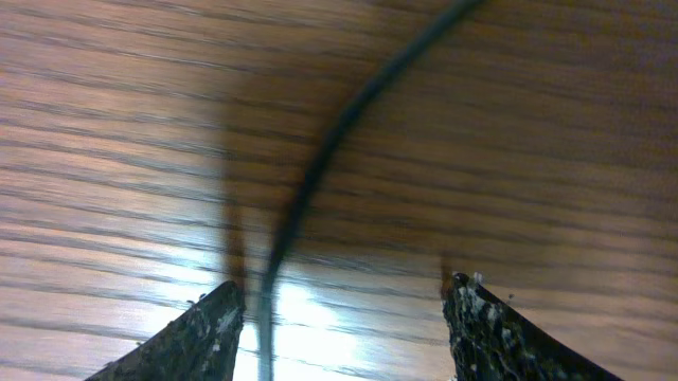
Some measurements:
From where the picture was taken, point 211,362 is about 8cm away.
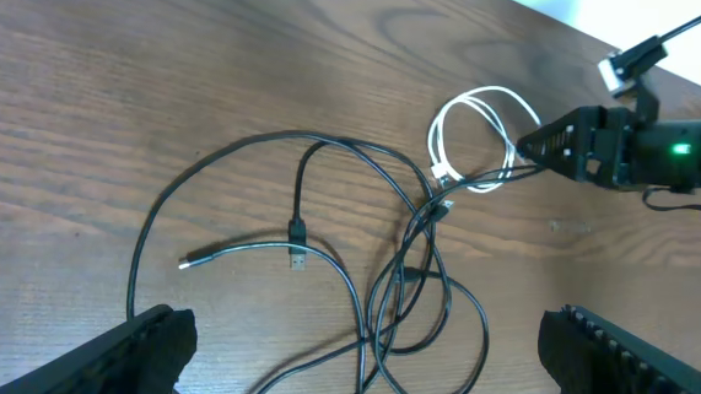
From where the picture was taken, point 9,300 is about 27cm away.
